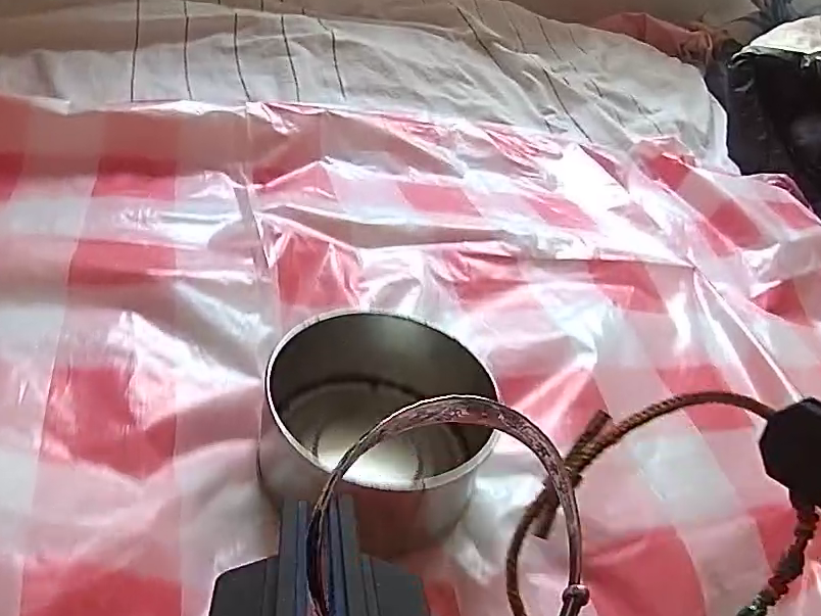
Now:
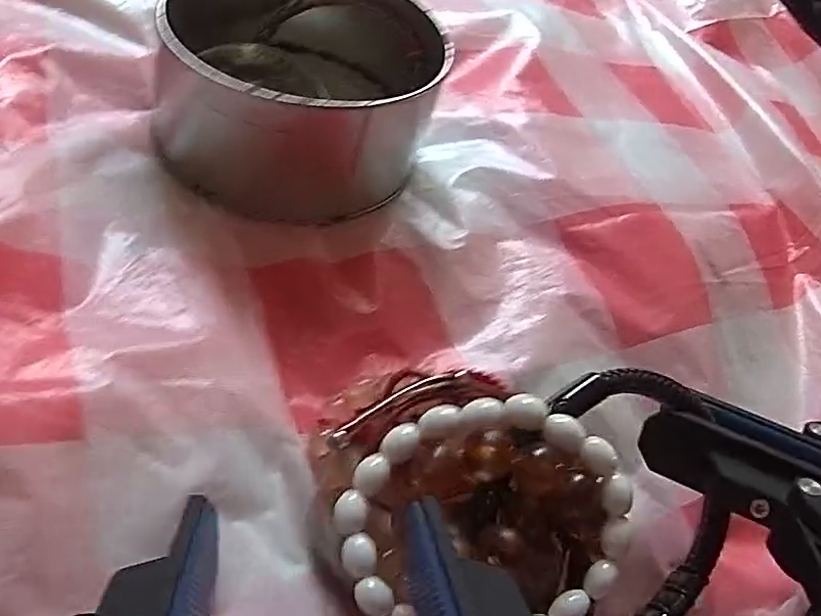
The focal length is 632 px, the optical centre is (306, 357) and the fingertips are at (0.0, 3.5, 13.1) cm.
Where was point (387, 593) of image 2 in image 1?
out of view
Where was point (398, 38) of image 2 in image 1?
[467, 387]
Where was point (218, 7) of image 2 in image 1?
[318, 363]
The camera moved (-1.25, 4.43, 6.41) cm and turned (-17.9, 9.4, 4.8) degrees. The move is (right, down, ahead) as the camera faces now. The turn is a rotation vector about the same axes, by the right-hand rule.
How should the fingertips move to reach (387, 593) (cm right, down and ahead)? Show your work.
Same point in image 1: out of view, so can't triangulate
Depth by eye ≈ 12.6 cm
Right of the camera ≈ 1.7 cm
Down from the camera ≈ 5.0 cm
Offset = (right, down, depth) − fingertips = (1.7, 5.0, 12.6) − (0.0, 3.5, 13.1) = (1.7, 1.5, -0.5) cm
Would the fingertips close on that exact spot? maybe
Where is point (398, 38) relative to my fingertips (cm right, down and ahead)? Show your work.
Same point in image 1: (467, 387)
Lens distortion: too large to triangulate
Depth by eye ≈ 21.0 cm
Right of the camera ≈ 3.4 cm
Down from the camera ≈ -11.8 cm
Offset = (right, down, depth) − fingertips = (3.4, -11.8, 21.0) − (0.0, 3.5, 13.1) = (3.4, -15.3, 7.9) cm
Would the fingertips close on that exact spot? no
